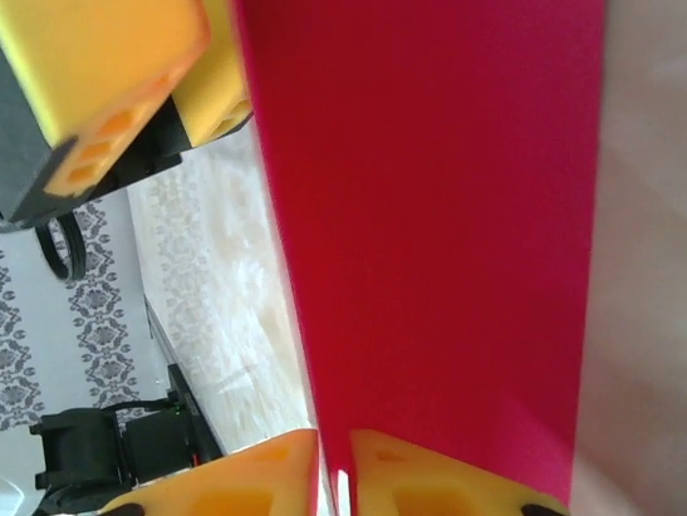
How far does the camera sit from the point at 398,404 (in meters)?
0.086

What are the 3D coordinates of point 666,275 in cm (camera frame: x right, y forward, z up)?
(4.7, 7.2, -0.3)

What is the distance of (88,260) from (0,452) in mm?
349

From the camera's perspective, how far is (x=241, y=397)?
1.022ft

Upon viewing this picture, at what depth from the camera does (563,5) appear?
0.236 feet

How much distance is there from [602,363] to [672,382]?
0.011 m

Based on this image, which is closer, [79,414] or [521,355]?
[521,355]

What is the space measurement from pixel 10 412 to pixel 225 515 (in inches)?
30.57

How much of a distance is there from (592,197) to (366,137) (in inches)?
1.49

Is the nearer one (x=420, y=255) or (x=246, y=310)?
(x=420, y=255)

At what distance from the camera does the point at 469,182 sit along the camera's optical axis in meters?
0.077

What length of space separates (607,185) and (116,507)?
8.4 cm

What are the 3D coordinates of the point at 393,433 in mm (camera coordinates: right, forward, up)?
(9, 87, -31)

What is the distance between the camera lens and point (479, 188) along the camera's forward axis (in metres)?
0.078

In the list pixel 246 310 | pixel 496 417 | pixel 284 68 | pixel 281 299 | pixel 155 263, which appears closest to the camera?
pixel 284 68

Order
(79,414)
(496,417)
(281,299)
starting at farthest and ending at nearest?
(79,414) > (281,299) > (496,417)

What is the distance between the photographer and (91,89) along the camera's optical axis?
0.076 meters

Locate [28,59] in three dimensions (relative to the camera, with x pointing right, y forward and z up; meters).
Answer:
(-0.047, 0.071, 0.029)

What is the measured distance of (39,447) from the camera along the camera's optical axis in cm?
39.2

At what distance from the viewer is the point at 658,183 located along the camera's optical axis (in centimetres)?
7.1

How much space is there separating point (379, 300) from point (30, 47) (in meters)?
0.065

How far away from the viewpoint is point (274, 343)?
0.234 meters

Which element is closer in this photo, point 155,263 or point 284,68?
point 284,68
